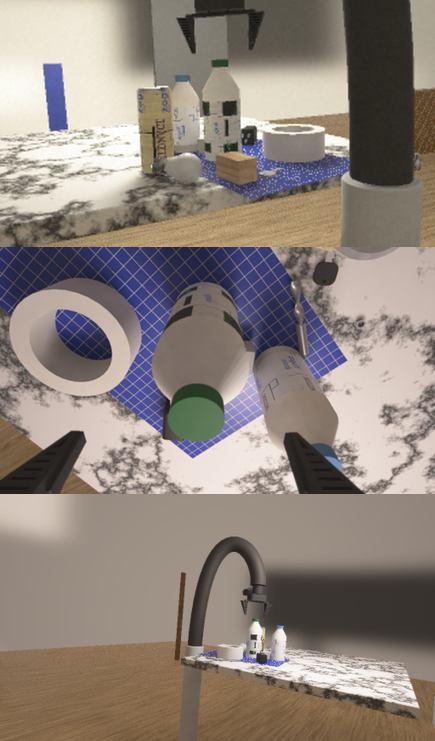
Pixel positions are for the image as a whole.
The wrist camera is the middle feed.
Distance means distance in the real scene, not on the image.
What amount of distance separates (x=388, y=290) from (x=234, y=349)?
0.214 metres

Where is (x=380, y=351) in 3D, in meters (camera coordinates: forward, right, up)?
(0.322, 0.190, 0.022)

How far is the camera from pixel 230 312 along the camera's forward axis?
0.728 feet

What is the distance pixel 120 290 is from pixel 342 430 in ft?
1.094

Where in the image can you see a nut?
(362, 325)

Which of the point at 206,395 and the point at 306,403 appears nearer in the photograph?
the point at 206,395

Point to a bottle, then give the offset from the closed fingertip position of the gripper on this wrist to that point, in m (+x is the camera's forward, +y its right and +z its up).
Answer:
[200, 361], offset (0.029, 0.005, 0.037)

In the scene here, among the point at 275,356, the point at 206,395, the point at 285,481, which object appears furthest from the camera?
the point at 285,481

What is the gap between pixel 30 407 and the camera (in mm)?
356

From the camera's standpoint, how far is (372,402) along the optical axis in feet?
1.175

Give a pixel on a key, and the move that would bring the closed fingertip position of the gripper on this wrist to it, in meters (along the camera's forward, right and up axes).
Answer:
(325, 271), offset (0.141, 0.123, 0.130)

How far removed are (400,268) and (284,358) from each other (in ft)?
0.477

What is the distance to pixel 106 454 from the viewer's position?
15.73 inches

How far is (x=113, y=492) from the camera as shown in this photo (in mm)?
441

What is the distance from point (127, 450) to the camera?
1.299 feet

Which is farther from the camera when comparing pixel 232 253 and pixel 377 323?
pixel 377 323

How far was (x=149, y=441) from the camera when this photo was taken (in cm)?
38.8

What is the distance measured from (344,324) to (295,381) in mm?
108

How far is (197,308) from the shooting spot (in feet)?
0.665

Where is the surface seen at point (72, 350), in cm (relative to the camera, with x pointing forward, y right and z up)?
(31.6, -16.7, 2.3)
